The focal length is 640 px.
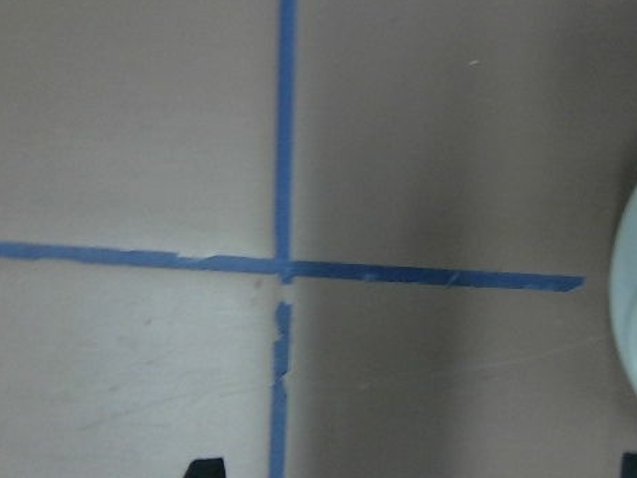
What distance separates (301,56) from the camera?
1.237 ft

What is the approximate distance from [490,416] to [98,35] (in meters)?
0.33

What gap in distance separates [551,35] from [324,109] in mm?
140

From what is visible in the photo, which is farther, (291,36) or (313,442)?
(313,442)

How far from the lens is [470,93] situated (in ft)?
1.23

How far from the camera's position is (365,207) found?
385mm

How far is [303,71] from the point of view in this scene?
37.8cm

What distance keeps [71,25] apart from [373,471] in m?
0.32

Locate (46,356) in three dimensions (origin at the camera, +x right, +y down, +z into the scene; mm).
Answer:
(-163, 71, 401)

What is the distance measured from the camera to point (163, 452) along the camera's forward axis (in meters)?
0.41

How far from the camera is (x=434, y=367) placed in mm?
394

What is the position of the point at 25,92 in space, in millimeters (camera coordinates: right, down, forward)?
(-168, -84, 385)

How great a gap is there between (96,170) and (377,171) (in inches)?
6.47

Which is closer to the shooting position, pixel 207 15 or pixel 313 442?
pixel 207 15

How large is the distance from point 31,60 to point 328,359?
24.5cm

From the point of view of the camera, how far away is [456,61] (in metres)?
0.37

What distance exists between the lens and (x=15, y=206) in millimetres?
392

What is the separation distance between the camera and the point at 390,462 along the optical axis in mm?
402

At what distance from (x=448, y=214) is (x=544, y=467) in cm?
17.3

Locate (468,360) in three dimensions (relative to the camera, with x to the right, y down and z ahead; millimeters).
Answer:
(92, 75, 393)
